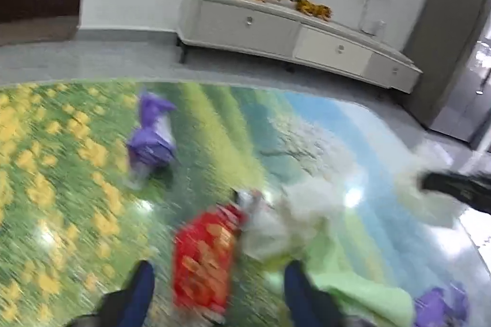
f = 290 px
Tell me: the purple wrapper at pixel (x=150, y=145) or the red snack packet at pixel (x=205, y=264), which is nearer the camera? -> red snack packet
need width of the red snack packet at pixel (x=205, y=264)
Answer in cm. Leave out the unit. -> 3.5
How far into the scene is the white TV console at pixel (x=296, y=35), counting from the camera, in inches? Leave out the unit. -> 58.1
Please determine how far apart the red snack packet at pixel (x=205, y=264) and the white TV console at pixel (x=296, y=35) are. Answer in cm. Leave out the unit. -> 167.2
